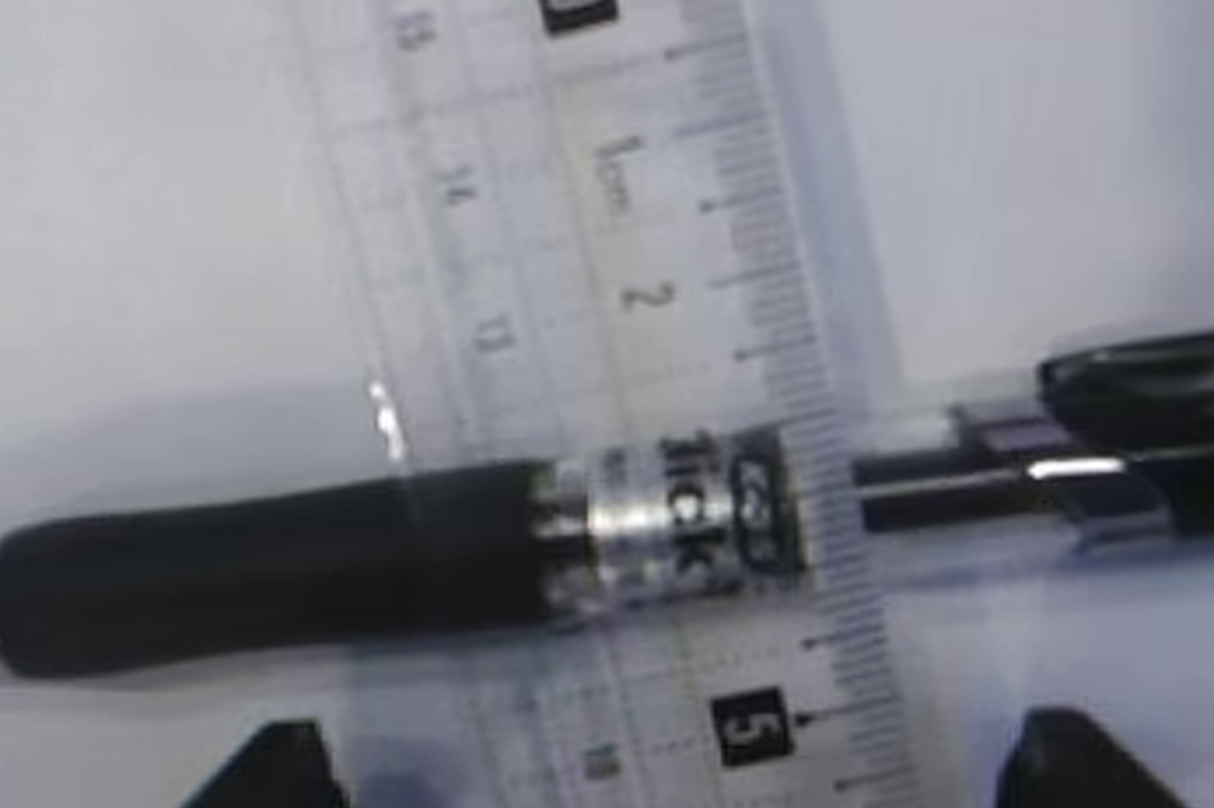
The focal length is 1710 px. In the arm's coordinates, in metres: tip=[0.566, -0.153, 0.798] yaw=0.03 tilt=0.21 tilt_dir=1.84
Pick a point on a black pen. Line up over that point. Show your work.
Black pen: at (701, 512)
Going straight down, the gripper lands at: (653, 764)
Offset right in the image: about 0.004 m
Offset up in the image: about 0.019 m
Image right, in the arm's axes = (cos(yaw), sin(yaw)) = (cos(0.03), sin(0.03)) = (1.000, 0.030)
Image up, in the arm's axes = (-sin(yaw), cos(yaw)) = (-0.030, 1.000)
Move = offset right * image right + offset up * image up = 0.004 * (1.000, 0.030) + 0.019 * (-0.030, 1.000) = (0.003, 0.019) m
Goal = tip + move = (0.566, -0.153) + (0.003, 0.019) = (0.569, -0.134) m
Distance to move = sqrt(0.003^2 + 0.019^2) = 0.019 m
Already lined up (within 0.02 m)? 0.019 < 0.02, so yes
